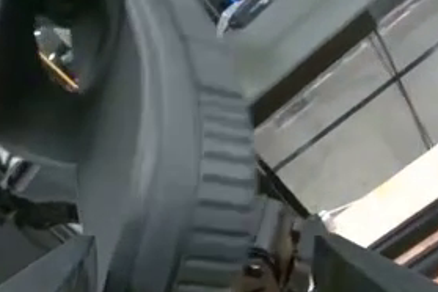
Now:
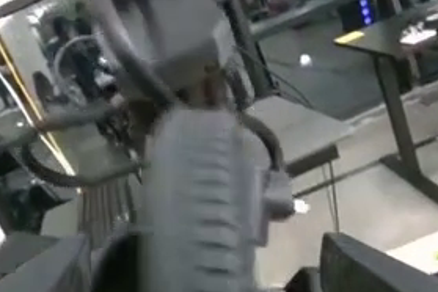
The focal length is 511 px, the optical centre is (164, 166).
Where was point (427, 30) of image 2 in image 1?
out of view
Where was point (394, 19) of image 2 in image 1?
out of view
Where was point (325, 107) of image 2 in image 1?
out of view
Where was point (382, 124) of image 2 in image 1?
out of view
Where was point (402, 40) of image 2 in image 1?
out of view
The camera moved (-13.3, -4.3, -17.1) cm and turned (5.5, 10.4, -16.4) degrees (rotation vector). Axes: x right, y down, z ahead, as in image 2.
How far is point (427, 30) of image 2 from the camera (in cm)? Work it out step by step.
In image 1: out of view, so can't triangulate
Depth by eye ≈ 219.7 cm
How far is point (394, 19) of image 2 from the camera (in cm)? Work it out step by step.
In image 1: out of view, so can't triangulate
Depth by eye ≈ 263.4 cm
